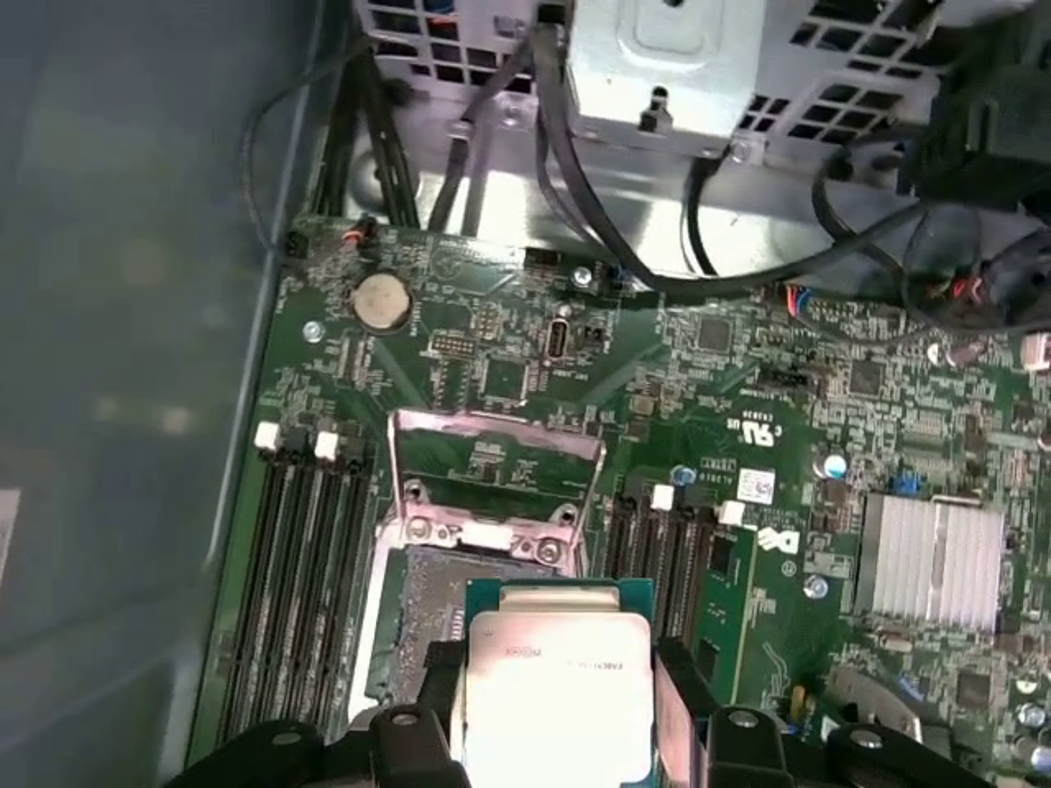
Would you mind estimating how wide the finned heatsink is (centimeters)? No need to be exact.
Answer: 5 centimeters
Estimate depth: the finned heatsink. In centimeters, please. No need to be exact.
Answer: 22 centimeters
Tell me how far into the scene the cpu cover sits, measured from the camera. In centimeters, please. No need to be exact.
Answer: 24 centimeters
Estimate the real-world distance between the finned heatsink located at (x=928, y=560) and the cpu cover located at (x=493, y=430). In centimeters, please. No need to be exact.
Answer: 16 centimeters
